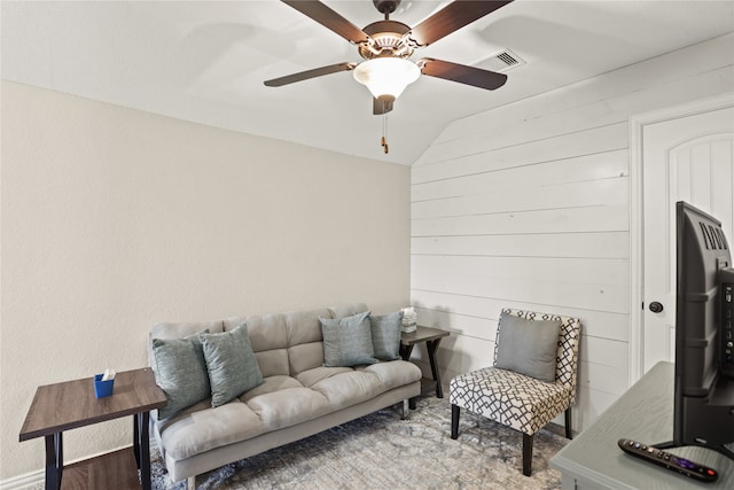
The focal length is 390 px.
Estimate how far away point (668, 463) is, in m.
0.958
